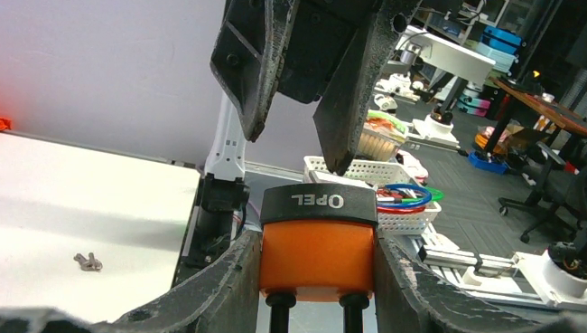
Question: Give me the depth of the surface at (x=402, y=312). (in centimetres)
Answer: That's 8.7 centimetres.

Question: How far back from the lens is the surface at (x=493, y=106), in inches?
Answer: 192.5 inches, roughly.

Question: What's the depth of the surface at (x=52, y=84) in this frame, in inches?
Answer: That's 36.1 inches.

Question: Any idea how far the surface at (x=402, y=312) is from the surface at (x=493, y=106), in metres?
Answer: Around 5.506 metres, point to point.

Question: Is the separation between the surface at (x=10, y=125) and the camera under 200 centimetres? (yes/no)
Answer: yes

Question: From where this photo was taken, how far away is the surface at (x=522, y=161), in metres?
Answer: It's roughly 3.932 metres from the lens.

